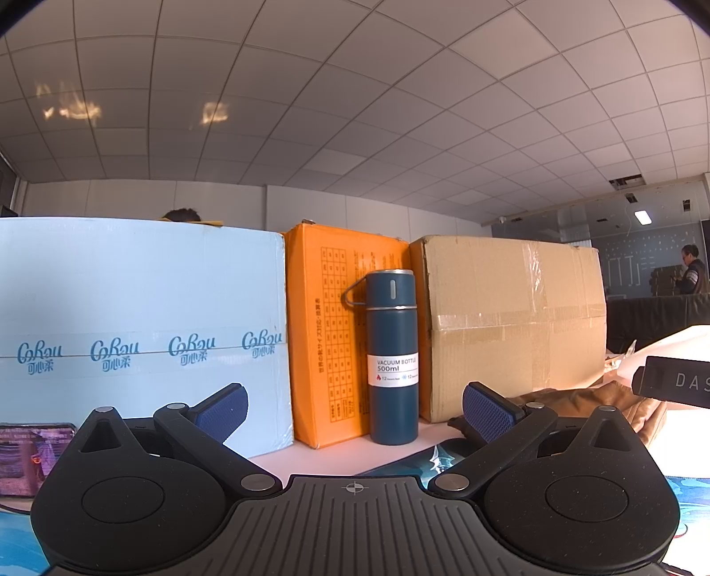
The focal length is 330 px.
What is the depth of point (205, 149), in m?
2.879
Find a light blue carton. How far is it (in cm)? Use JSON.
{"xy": [136, 317], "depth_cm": 27.6}
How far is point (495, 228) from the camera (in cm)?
582.4
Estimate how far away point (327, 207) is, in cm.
444.2
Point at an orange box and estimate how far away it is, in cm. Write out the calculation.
Position in the image: (326, 258)
Endpoints: (346, 230), (351, 437)
Span in pixels = √((351 − 346)² + (437 − 230)²) = 207 px
Real span ≈ 27.8 cm
Depth = focal length × real span ÷ span in pixels = 330 × 27.8 ÷ 207 = 44.3 cm
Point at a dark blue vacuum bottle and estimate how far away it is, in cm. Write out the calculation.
Position in the image: (390, 298)
Endpoints: (367, 358), (418, 356)
Span in pixels = √((418 − 367)² + (358 − 356)²) = 51 px
Real span ≈ 6.2 cm
Depth = focal length × real span ÷ span in pixels = 330 × 6.2 ÷ 51 = 40.1 cm
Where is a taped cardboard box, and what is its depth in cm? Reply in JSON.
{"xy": [514, 314], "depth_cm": 48.0}
